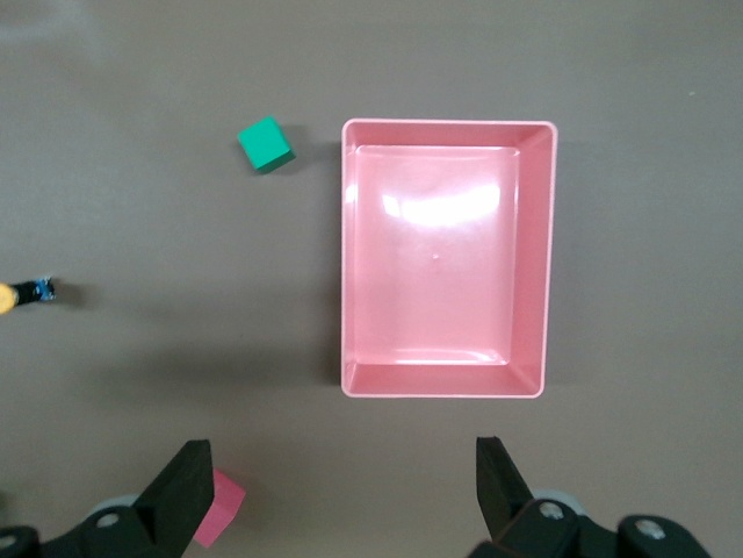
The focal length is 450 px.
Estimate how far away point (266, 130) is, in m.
0.545
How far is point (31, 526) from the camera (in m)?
0.660
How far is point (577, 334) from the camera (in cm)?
62.6
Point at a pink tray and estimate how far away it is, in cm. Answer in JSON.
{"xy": [546, 256], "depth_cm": 52.9}
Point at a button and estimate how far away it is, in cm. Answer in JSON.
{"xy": [12, 297], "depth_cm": 54.2}
